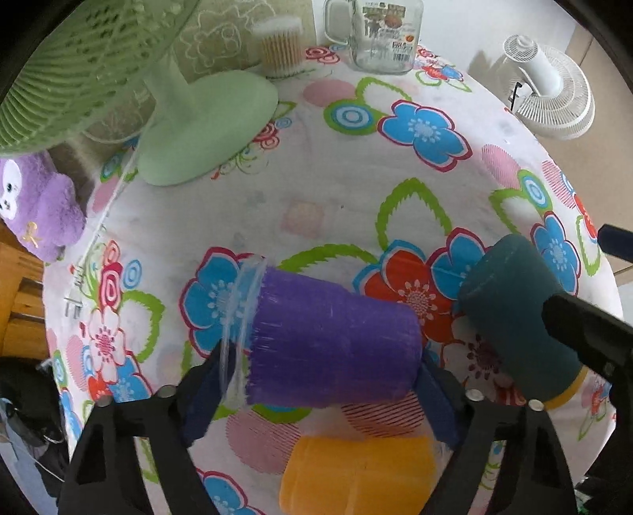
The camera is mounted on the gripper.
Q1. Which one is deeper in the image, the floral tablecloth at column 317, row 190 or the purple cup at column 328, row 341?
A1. floral tablecloth

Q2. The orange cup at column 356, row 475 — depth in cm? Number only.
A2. 8.1

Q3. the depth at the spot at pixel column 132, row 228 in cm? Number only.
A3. 18.3

